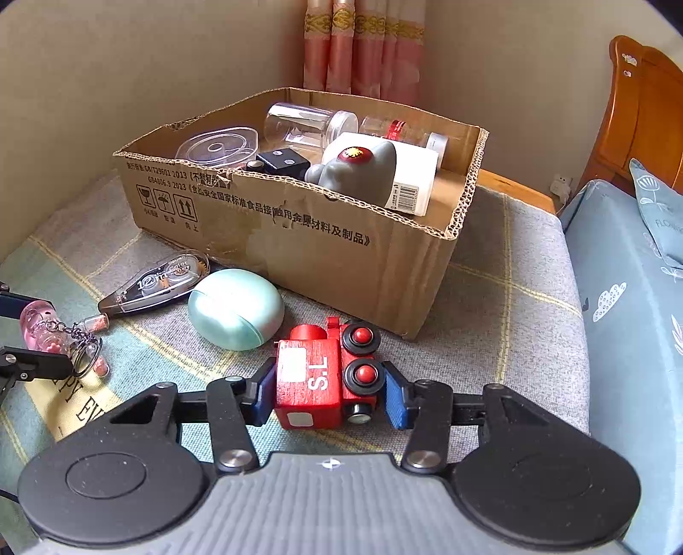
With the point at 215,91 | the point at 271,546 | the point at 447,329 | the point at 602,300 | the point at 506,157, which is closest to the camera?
the point at 271,546

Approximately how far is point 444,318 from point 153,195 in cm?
21.1

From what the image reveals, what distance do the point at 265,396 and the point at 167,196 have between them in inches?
6.06

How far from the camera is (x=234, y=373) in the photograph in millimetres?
158

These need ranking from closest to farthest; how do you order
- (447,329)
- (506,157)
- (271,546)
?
1. (271,546)
2. (447,329)
3. (506,157)

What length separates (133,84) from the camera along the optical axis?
299 mm

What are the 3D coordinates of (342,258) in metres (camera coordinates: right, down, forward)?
(0.004, -0.017, 0.152)

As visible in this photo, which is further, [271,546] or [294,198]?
[294,198]

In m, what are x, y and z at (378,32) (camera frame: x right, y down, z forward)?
(0.103, -0.600, 0.545)

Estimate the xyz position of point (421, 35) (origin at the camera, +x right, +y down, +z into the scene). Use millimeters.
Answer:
(268, -785, 705)

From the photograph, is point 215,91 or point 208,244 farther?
point 215,91

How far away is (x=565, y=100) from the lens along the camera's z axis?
751 mm

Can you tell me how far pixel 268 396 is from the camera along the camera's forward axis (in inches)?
4.21

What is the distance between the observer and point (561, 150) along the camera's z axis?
887 millimetres

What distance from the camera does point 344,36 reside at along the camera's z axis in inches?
19.02

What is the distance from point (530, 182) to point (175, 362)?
1.343 meters

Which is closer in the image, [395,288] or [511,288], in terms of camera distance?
[395,288]

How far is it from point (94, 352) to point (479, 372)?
0.229m

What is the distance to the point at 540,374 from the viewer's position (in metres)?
0.163

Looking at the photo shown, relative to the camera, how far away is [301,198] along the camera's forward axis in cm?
14.0

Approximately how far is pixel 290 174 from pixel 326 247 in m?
0.069

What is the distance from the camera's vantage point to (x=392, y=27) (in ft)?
1.967

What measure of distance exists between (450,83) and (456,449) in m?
1.206
